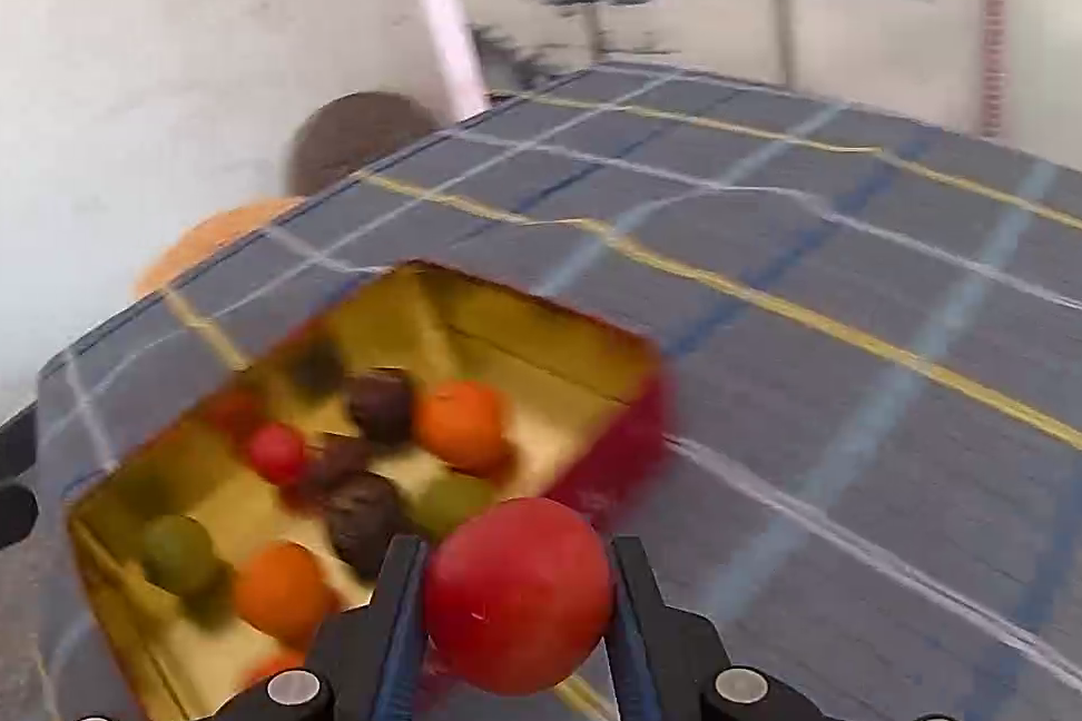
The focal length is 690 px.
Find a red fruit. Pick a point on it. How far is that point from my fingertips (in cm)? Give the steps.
Where the fingertips would meet: at (519, 571), depth ≈ 12.9 cm
Red fruit: at (521, 581), depth ≈ 10.0 cm
Forward = object depth − fingertip depth = 10.0 − 12.9 = -2.9 cm
Right of the fingertips ≈ 0.0 cm
Down from the fingertips ≈ -0.7 cm
Total distance = √(forward² + right² + down²) = √((-2.9)² + 0.0² + (-0.7)²) = 3.0 cm
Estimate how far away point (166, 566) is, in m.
0.26
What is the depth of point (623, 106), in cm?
64.3
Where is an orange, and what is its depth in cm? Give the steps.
Location: (460, 421)
Edge pixels: (414, 427), (505, 427)
Size in the image = 505 − 414 = 91 px
Physical size ≈ 4.1 cm
Depth = focal length × physical size / size in the image = 690 × 4.1 / 91 = 31.1 cm
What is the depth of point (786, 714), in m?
0.07
